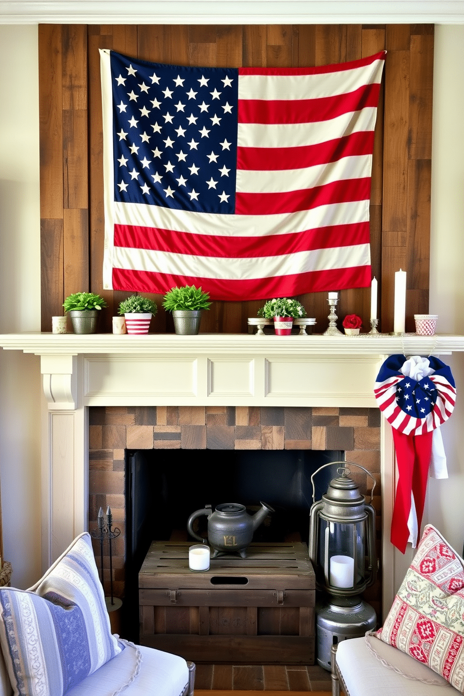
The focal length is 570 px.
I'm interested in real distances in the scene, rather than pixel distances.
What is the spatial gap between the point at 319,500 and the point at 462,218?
4.92 ft

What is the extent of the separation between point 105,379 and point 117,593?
100 cm

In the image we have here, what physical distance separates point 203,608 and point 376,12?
8.94ft

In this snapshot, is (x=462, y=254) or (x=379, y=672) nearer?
(x=379, y=672)

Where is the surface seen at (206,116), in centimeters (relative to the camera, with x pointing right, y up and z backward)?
(-11, 106, -259)

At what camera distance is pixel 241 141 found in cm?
260

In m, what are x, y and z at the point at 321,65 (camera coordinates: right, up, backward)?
(0.40, 1.28, -2.57)

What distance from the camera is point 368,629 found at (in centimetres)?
238

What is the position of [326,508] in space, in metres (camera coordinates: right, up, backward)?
(0.42, -0.70, -2.49)

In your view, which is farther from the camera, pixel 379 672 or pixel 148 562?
pixel 148 562

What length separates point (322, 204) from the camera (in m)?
2.59

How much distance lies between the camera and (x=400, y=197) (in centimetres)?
260

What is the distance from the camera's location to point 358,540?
2473 mm

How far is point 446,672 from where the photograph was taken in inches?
68.7

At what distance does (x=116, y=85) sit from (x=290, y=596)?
237cm

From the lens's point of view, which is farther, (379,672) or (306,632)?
(306,632)

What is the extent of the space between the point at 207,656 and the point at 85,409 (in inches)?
47.4

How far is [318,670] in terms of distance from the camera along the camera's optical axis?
240 centimetres

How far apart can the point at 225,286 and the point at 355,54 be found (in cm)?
120

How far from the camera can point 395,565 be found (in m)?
2.59

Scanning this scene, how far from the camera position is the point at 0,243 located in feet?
8.59
